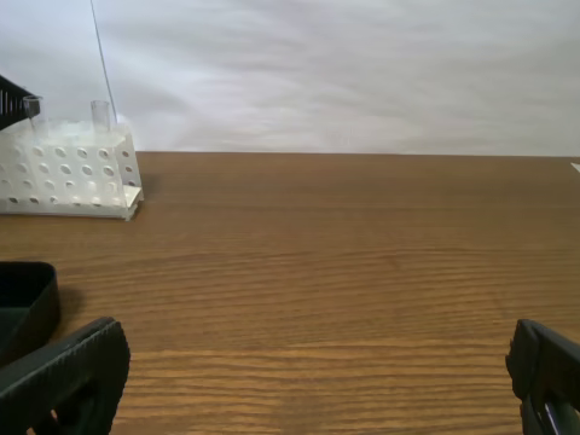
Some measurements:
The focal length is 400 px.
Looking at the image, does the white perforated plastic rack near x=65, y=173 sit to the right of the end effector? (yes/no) No
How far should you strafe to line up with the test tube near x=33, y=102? Approximately 29.1 cm to the left.
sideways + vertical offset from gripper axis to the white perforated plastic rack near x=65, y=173 It's 27.3 cm to the left and 7.9 cm down.
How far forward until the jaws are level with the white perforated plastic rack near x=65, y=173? Around 31.3 cm forward.
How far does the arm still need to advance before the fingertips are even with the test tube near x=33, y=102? Still 32.4 cm.
